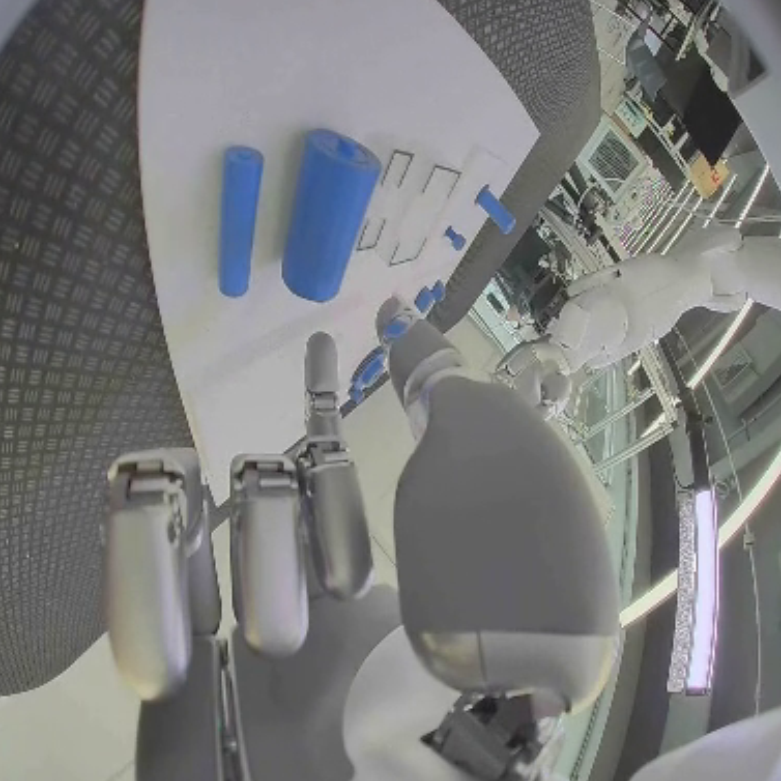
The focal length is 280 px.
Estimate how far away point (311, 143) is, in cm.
8.6
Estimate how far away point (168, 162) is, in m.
0.06
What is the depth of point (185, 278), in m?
0.10
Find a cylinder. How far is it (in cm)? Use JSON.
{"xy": [336, 181], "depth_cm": 9.4}
